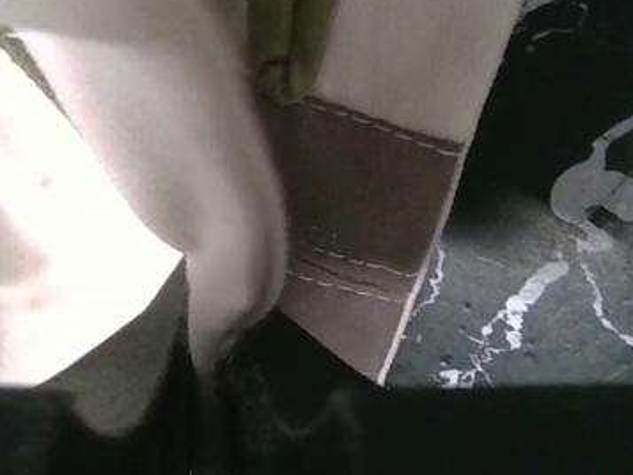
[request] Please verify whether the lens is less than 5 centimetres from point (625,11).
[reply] no
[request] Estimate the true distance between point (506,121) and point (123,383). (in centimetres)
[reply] 8.7 centimetres
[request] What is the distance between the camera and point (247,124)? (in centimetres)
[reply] 10.9 centimetres
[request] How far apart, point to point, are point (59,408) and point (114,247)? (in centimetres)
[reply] 13.6 centimetres
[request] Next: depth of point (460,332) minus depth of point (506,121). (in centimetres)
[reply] 3.1 centimetres
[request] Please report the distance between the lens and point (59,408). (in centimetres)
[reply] 3.9 centimetres
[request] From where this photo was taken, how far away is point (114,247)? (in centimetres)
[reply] 17.0 centimetres
